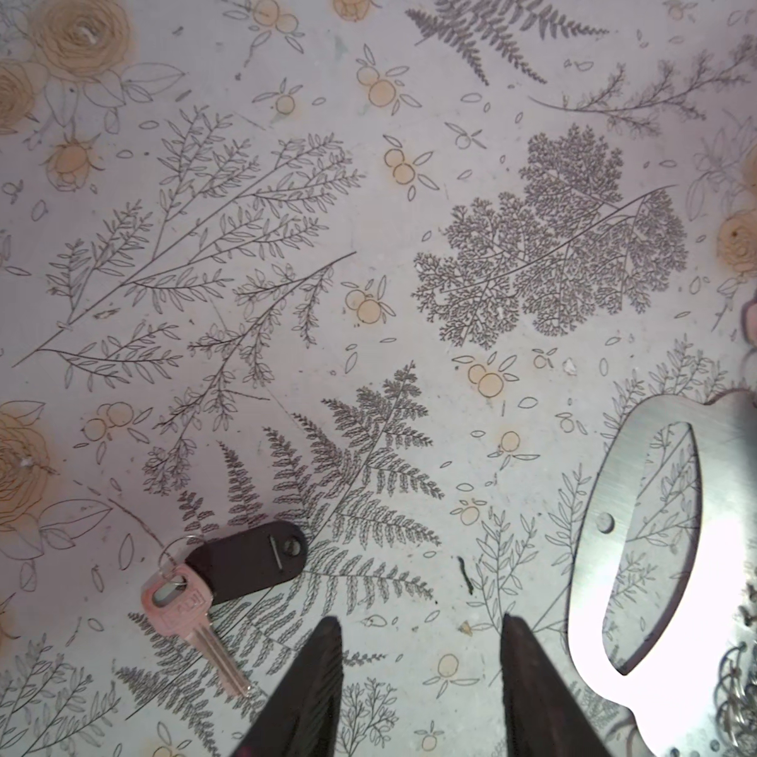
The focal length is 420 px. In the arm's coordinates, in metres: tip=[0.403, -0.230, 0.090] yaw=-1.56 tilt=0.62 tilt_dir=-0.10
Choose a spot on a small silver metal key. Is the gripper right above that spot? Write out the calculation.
Small silver metal key: pixel (175, 597)
Going straight down, the gripper lands at: (405, 561)
Gap right in the image ≈ -0.087 m
Gap up in the image ≈ -0.009 m
Image right, in the arm's axes = (cos(yaw), sin(yaw)) = (cos(-1.56), sin(-1.56)) = (0.011, -1.000)
Image up, in the arm's axes = (-sin(yaw), cos(yaw)) = (1.000, 0.011)
Move = gap right × image right + gap up × image up = -0.087 × (0.011, -1.000) + (-0.009) × (1.000, 0.011) = (-0.010, 0.087) m
Goal = tip + move = (0.403, -0.230) + (-0.010, 0.087) = (0.393, -0.143) m
Distance to move = √((-0.010)² + 0.087²) = 0.088 m
Lined up (within 0.02 m)? 0.088 ≥ 0.02, so no
